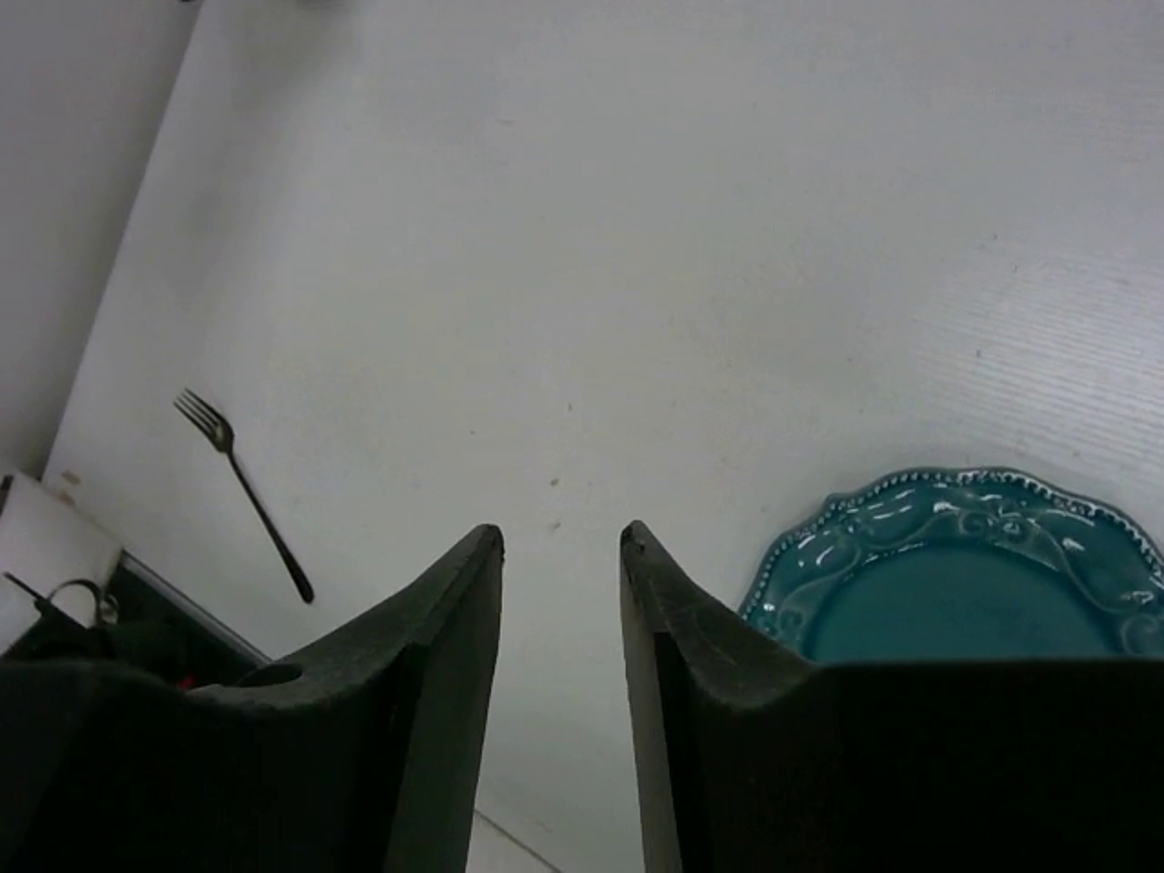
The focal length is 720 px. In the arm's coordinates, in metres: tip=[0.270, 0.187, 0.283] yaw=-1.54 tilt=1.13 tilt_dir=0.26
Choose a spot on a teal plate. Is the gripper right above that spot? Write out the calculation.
Teal plate: at (932, 564)
Spot straight below the gripper: (790, 563)
Offset right in the image ≈ 0.065 m
Offset up in the image ≈ -0.003 m
Image right, in the arm's axes = (cos(yaw), sin(yaw)) = (cos(-1.54), sin(-1.54)) = (0.031, -1.000)
Image up, in the arm's axes = (-sin(yaw), cos(yaw)) = (1.000, 0.031)
Move = offset right × image right + offset up × image up = 0.065 × (0.031, -1.000) + (-0.003) × (1.000, 0.031) = (-0.001, -0.065) m
Goal = tip + move = (0.270, 0.187) + (-0.001, -0.065) = (0.269, 0.122) m
Distance to move = √((-0.001)² + (-0.065)²) = 0.065 m
Lined up (within 0.02 m)? 0.065 ≥ 0.02, so no
